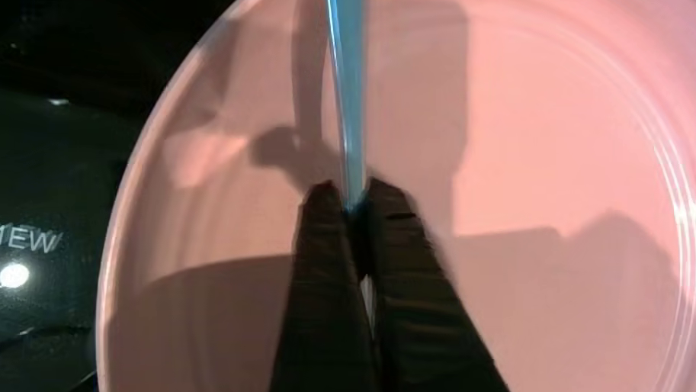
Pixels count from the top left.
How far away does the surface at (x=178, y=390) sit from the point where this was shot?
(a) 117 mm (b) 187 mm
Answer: a
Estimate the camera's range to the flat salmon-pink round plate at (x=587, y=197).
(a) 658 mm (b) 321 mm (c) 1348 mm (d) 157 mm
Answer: d
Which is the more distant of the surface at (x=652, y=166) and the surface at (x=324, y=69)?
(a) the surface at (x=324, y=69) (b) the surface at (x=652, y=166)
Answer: b
